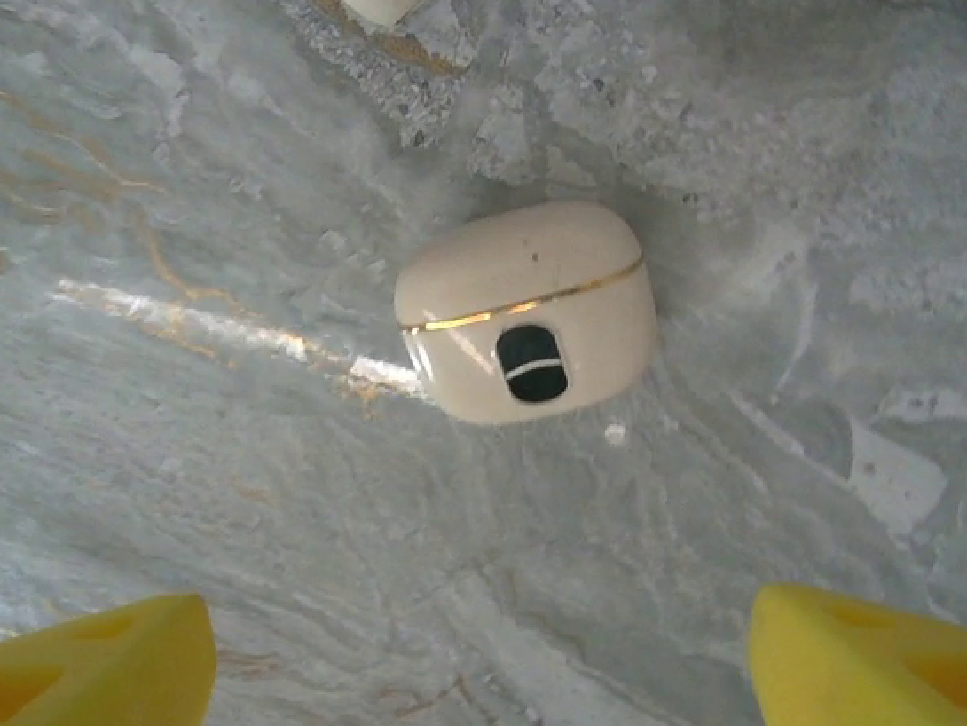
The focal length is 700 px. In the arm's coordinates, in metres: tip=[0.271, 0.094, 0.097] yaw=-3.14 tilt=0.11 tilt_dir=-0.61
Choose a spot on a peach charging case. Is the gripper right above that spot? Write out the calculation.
Peach charging case: pixel (522, 315)
Going straight down, the gripper lands at: (505, 414)
Offset right in the picture ≈ 0.004 m
Offset up in the picture ≈ 0.023 m
Picture right, in the arm's axes = (cos(yaw), sin(yaw)) = (cos(-3.14), sin(-3.14)) = (-1.000, -0.002)
Picture up, in the arm's axes = (-sin(yaw), cos(yaw)) = (0.002, -1.000)
Move = offset right × picture right + offset up × picture up = 0.004 × (-1.000, -0.002) + 0.023 × (0.002, -1.000) = (-0.004, -0.023) m
Goal = tip + move = (0.271, 0.094) + (-0.004, -0.023) = (0.267, 0.071) m
Distance to move = √((-0.004)² + (-0.023)²) = 0.023 m
Lined up (within 0.02 m)? 0.023 ≥ 0.02, so no
